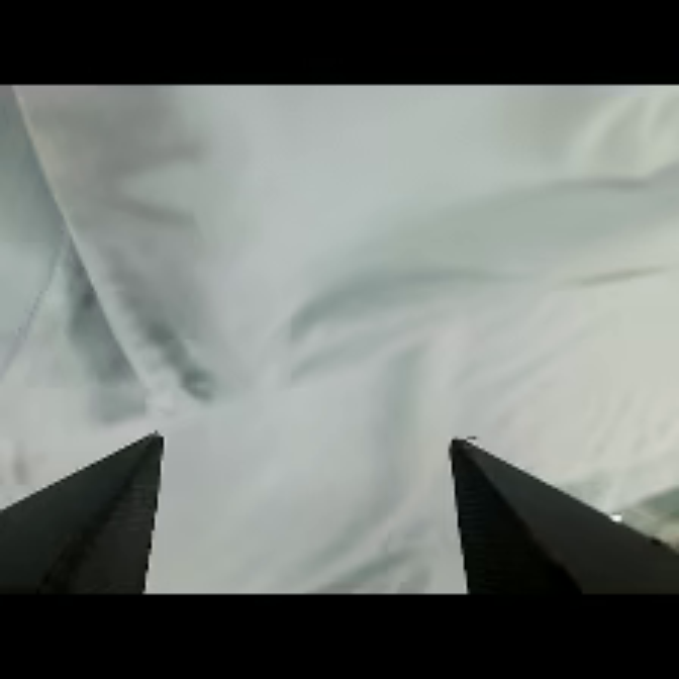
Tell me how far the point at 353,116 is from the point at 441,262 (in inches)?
2.67

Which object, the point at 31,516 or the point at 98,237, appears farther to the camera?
the point at 98,237

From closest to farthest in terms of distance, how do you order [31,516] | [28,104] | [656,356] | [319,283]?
[31,516] < [28,104] < [319,283] < [656,356]

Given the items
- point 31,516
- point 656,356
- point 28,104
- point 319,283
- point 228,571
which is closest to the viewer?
point 31,516

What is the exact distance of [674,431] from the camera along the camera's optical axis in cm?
43.4

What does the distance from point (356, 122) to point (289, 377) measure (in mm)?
86

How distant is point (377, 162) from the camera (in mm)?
204

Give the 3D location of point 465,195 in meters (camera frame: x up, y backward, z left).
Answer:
(0.049, -0.229, -0.047)

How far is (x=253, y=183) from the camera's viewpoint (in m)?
0.189

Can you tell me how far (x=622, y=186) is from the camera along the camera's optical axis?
0.870 ft

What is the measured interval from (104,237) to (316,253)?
0.207ft

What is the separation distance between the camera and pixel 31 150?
0.518 feet

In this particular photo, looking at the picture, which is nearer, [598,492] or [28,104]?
[28,104]

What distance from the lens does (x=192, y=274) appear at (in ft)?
0.645

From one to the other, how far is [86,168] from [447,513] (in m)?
0.250

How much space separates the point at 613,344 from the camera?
1.094 feet

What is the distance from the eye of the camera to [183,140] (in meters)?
0.172

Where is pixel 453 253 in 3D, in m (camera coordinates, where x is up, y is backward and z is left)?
(0.033, -0.242, -0.046)

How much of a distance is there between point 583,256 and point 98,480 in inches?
9.14

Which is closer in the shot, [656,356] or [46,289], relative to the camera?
[46,289]

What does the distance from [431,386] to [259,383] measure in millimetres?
80

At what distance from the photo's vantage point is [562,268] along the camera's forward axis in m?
0.278

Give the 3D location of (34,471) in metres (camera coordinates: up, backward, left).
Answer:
(-0.035, -0.211, 0.082)
